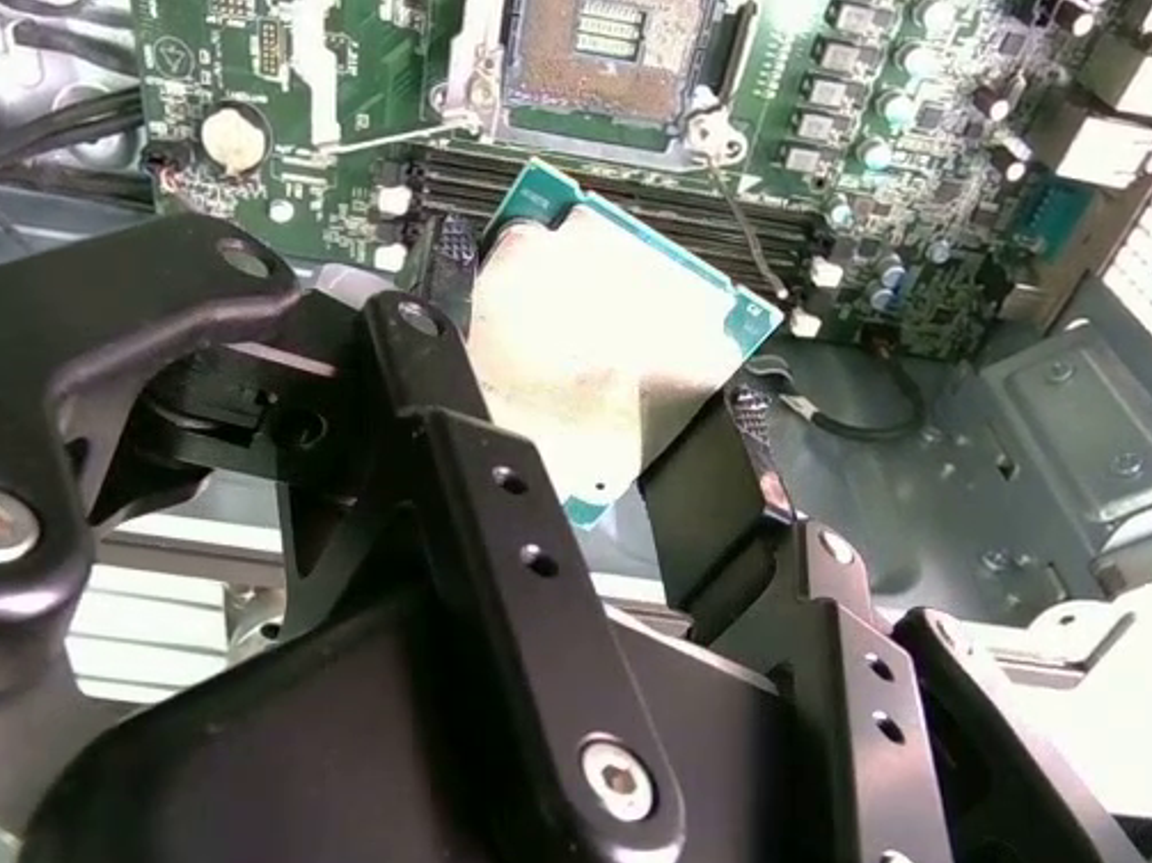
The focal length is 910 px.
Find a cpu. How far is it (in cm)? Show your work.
Location: (594, 362)
Endpoints: (491, 244), (683, 421)
Size in the image = √((683 − 491)² + (421 − 244)²) = 261 px
Physical size ≈ 4.3 cm
Distance from the camera = focal length × physical size / size in the image = 910 × 4.3 / 261 = 15.0 cm
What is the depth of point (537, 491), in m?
0.09
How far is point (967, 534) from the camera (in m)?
0.27
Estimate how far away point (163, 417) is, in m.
0.11
